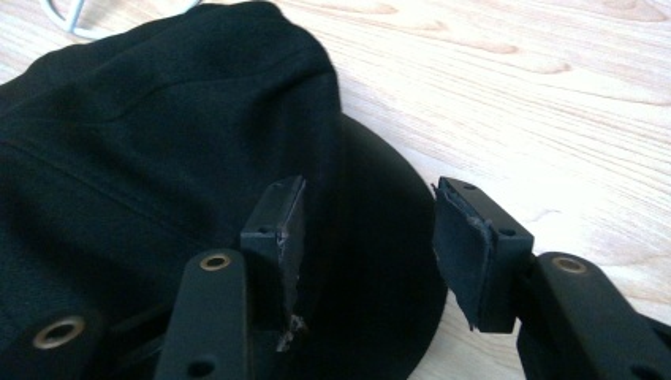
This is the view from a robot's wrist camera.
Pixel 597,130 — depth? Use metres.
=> It's roughly 0.20 metres from the lens.
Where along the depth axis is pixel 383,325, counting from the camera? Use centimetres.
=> Roughly 17 centimetres.
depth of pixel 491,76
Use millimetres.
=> About 221 millimetres.
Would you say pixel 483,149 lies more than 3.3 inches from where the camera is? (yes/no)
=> Yes
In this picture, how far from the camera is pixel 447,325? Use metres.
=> I'd say 0.18 metres.
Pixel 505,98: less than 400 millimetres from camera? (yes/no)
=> Yes
